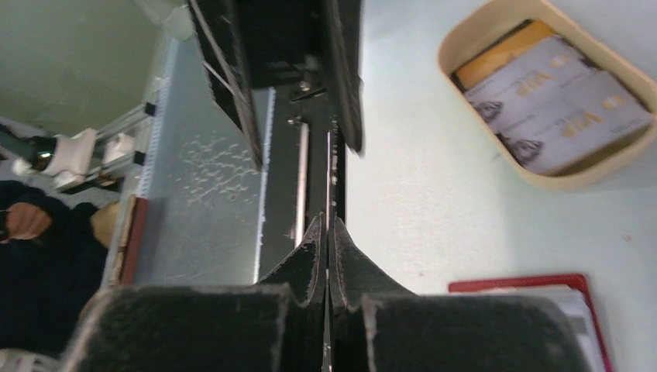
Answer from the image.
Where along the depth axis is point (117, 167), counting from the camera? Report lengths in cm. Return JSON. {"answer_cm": 75.7}
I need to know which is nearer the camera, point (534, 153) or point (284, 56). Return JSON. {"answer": "point (284, 56)"}
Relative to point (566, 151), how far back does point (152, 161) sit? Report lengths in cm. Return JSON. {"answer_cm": 44.9}
